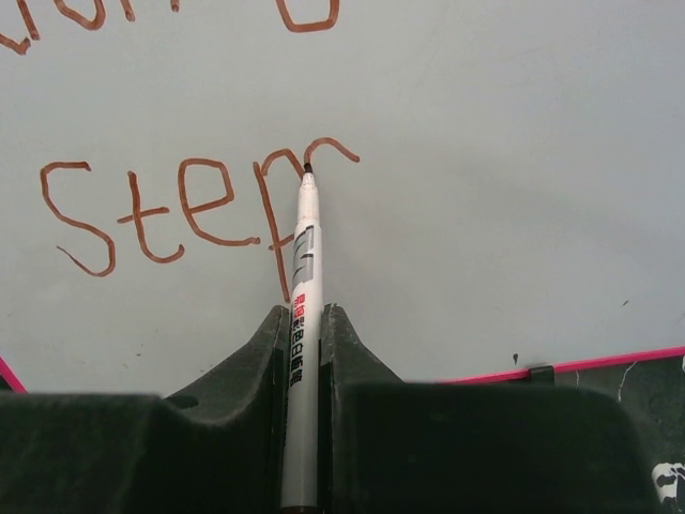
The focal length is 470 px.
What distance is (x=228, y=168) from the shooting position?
18.8cm

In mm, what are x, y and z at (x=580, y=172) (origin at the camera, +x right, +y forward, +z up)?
(100, 197, 35)

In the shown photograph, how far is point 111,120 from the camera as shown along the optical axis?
0.176m

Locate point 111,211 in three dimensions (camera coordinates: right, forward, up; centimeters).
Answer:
(-9.9, 19.6, 1.9)

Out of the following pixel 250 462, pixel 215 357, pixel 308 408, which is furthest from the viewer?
pixel 215 357

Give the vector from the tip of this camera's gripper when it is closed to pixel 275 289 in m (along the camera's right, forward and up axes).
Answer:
(-0.021, 0.072, 0.004)

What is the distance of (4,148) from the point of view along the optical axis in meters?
0.179

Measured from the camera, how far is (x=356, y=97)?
0.176m

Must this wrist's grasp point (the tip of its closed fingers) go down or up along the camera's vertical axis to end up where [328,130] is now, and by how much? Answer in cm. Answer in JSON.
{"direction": "up", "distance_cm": 6.9}

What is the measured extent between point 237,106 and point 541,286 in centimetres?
16.3

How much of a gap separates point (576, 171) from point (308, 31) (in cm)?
12.3

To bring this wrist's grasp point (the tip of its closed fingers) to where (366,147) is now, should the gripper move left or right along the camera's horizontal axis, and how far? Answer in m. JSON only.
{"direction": "right", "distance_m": 0.021}

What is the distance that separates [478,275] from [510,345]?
0.052 meters

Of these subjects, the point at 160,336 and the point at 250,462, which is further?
the point at 160,336

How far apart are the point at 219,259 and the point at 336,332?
11.2cm

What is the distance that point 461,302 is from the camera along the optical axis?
23.0 centimetres

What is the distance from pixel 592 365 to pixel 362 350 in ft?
0.692

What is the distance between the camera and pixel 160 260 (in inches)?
8.26

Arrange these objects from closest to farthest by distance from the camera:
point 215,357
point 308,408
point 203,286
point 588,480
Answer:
1. point 588,480
2. point 308,408
3. point 203,286
4. point 215,357

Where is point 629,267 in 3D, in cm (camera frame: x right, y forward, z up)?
(13.8, 22.4, -0.5)

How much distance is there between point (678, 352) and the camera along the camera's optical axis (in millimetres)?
259

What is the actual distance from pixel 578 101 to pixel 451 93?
0.165 ft

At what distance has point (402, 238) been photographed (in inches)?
8.24

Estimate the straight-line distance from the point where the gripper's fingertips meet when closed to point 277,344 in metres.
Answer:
0.043

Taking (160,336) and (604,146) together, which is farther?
(160,336)

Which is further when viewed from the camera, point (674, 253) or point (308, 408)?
point (674, 253)

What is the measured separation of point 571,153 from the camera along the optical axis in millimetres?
192
